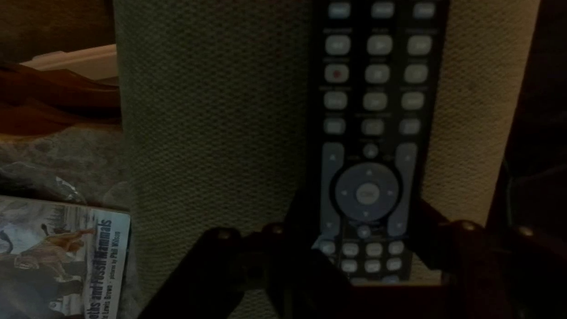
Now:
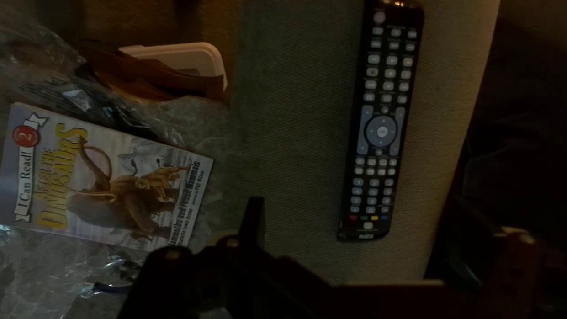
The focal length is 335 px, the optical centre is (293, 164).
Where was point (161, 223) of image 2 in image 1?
[68, 311]
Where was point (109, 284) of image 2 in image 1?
out of view
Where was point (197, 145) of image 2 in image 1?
[103, 195]
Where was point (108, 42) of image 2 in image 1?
[29, 50]
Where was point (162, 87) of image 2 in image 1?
[67, 108]
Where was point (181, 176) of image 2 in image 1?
[85, 243]
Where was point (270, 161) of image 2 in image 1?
[187, 243]
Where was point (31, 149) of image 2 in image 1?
out of view
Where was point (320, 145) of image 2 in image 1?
[269, 212]
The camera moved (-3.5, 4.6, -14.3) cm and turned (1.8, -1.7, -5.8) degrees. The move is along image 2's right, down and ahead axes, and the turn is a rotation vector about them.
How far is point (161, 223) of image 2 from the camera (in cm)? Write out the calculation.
Match in image 1: (68, 311)
Lens distortion: small
Without the rotation = (68, 311) rotated by (-1.8, 1.7, 5.8) degrees = (65, 298)
Parallax in x = 65 − 161 = -96 px
Pixels from centre = 65 − 293 = -228 px
Depth = (focal length × move right − pixels from centre × move ahead) ÷ parallax = (335 × (-3.5) − (-228) × (-14.3)) ÷ (-96) = (-1172.5 − 3260.4) ÷ (-96) = -4432.9 ÷ (-96) = 46.2 cm
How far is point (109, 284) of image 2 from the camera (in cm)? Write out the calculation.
Match in image 1: out of view, so can't triangulate
Estimated depth ≈ 46.4 cm
